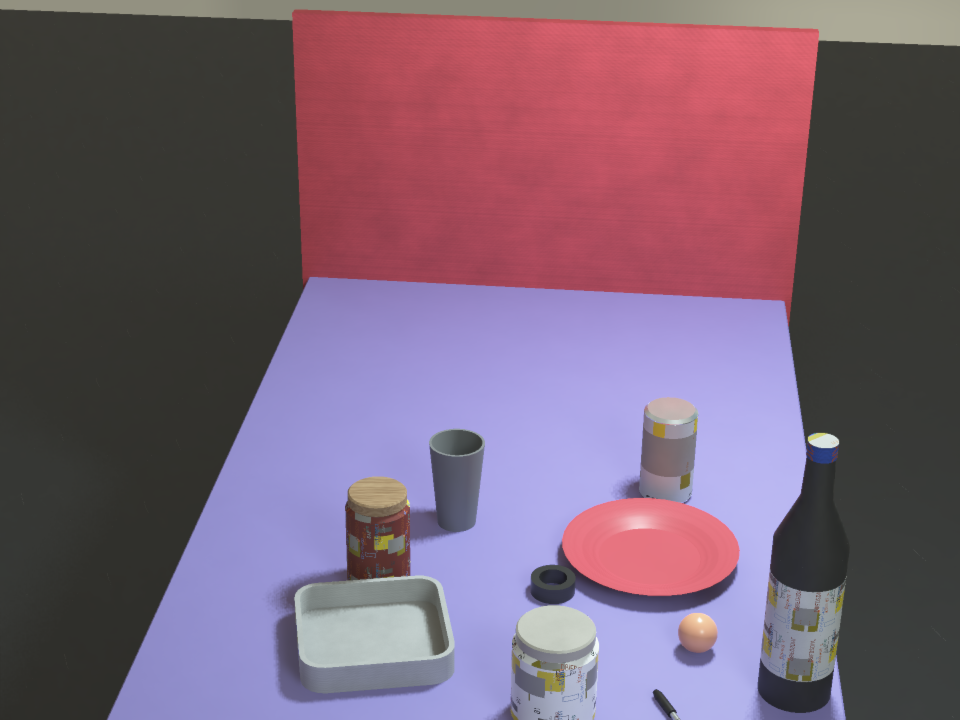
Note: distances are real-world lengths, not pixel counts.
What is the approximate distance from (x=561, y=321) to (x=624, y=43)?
42.3 centimetres

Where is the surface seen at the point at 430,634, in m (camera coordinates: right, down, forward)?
(-0.054, 0.300, 1.856)

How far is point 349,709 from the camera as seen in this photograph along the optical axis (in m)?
1.75

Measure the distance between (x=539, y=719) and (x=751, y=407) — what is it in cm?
77.0

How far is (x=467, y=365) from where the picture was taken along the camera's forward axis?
243.6 centimetres

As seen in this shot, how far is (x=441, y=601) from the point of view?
186.0cm

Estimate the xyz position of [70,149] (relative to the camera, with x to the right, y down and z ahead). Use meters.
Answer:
(-1.223, -0.628, 5.070)

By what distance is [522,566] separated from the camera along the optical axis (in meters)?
1.98

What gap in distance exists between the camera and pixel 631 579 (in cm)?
195.2

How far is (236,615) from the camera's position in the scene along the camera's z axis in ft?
6.20

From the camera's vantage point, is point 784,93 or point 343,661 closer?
point 343,661

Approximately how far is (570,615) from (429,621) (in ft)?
0.74

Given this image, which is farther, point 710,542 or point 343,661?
point 710,542

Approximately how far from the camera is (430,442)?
6.609 ft

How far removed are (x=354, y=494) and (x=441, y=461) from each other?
14.7 centimetres

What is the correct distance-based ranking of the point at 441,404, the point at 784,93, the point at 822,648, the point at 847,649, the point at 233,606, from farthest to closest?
1. the point at 847,649
2. the point at 784,93
3. the point at 441,404
4. the point at 233,606
5. the point at 822,648

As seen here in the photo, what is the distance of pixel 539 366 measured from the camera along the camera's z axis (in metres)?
2.44
